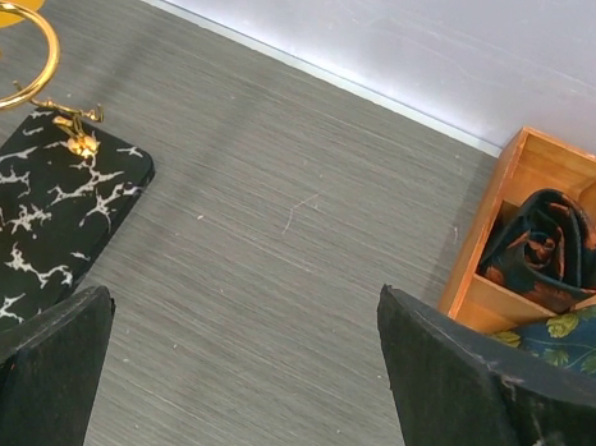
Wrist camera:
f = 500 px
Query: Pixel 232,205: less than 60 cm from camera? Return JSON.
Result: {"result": true}
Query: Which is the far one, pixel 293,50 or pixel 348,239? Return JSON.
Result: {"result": "pixel 293,50"}
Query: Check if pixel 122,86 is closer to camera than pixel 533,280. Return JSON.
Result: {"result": false}
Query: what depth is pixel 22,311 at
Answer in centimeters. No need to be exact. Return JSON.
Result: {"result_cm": 40}
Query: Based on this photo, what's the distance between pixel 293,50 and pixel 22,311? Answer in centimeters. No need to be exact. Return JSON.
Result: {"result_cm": 40}
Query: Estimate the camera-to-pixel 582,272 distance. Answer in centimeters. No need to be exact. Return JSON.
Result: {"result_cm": 41}
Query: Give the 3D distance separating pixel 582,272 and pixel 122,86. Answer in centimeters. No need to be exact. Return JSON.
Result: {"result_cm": 47}
